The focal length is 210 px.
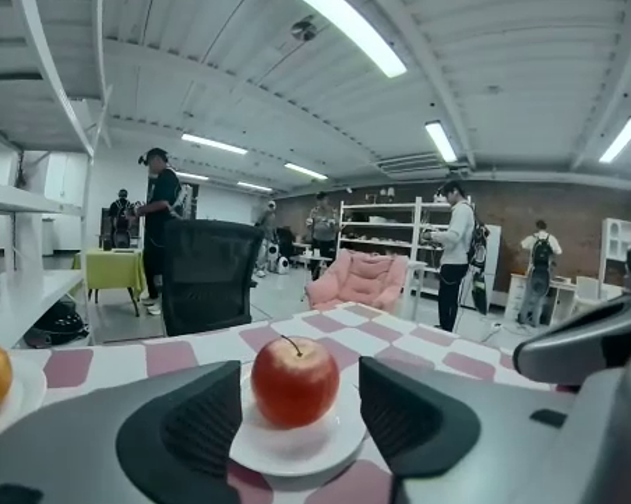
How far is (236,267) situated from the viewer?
3.518ft

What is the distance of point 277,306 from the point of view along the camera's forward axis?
265.5 centimetres

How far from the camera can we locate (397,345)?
334 mm

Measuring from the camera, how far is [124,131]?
256.9 cm

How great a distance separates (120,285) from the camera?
1512mm

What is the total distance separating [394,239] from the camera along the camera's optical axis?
461.7cm

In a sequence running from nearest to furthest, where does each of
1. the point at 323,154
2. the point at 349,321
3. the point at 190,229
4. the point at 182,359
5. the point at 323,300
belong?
the point at 182,359
the point at 349,321
the point at 190,229
the point at 323,300
the point at 323,154

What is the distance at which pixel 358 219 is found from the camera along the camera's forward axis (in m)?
5.12

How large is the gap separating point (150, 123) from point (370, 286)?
169.11 inches

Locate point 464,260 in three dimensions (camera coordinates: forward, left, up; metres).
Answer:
(1.665, -1.318, -0.062)

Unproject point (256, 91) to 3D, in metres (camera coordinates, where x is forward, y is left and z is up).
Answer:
(2.274, 0.727, 2.060)

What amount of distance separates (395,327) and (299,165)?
4612mm

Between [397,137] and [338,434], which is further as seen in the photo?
[397,137]

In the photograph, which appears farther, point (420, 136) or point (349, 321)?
point (420, 136)

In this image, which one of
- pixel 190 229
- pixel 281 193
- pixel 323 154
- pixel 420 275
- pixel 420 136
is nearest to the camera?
pixel 190 229

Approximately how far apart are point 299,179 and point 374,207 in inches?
89.18

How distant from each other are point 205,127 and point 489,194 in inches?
218.17

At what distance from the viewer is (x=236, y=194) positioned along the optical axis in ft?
16.80

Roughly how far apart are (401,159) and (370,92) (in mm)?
2082

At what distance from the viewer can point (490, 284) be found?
3.11 metres

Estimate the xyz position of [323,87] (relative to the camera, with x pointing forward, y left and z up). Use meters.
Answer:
(2.286, -0.116, 2.072)

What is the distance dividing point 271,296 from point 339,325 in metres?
2.77

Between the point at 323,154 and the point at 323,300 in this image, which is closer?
the point at 323,300
